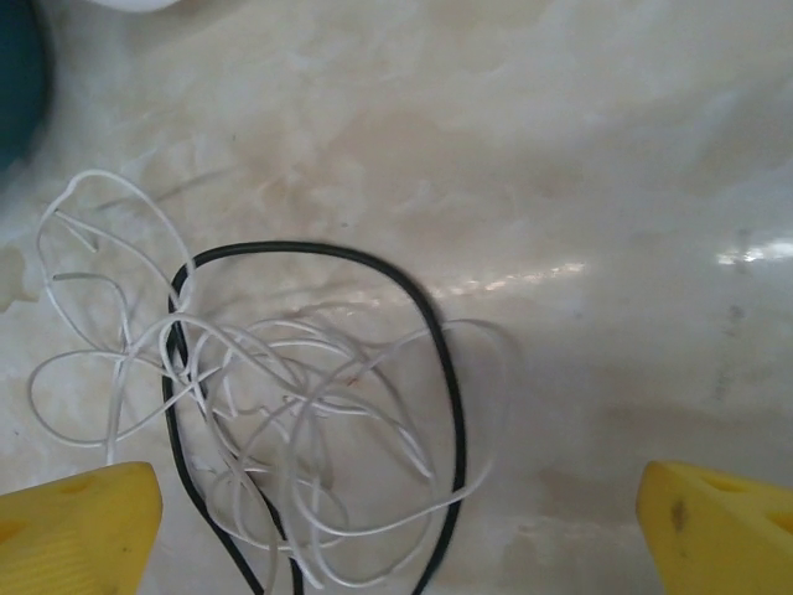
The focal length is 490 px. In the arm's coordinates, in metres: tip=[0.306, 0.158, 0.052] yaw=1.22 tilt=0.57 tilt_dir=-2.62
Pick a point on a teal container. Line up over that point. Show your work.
Teal container: at (22, 56)
Where the gripper would land: (466, 421)
Gap right in the picture ≈ -0.157 m
Gap up in the picture ≈ 0.114 m
Picture right, in the arm's axes = (cos(yaw), sin(yaw)) = (cos(1.22), sin(1.22)) = (0.344, 0.939)
Picture up, in the arm's axes = (-sin(yaw), cos(yaw)) = (-0.939, 0.344)
Move = gap right · picture right + gap up · picture up = -0.157 · (0.344, 0.939) + 0.114 · (-0.939, 0.344) = (-0.161, -0.108) m
Target = tip + move = (0.306, 0.158) + (-0.161, -0.108) = (0.145, 0.050) m
Length of the move = √((-0.161)² + (-0.108)²) = 0.194 m
Lined up before the move (within 0.02 m)? 0.194 ≥ 0.02, so no
